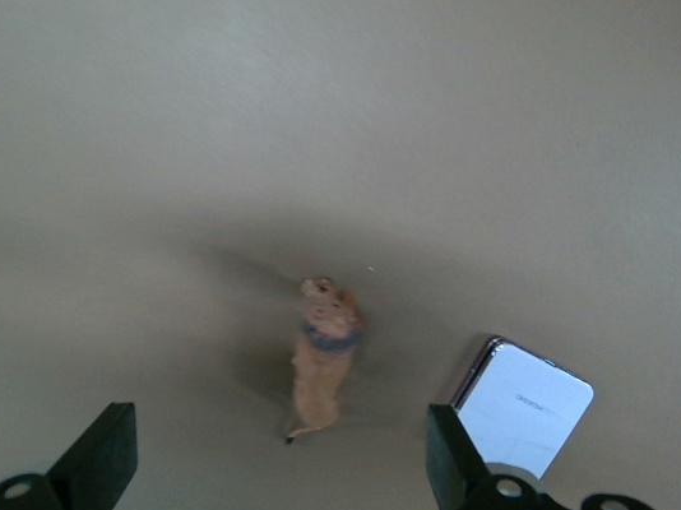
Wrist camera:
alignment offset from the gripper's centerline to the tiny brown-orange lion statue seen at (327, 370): Right: 0.7 inches; down: 1.1 inches.
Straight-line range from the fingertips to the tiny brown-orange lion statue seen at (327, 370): 4.6 inches.
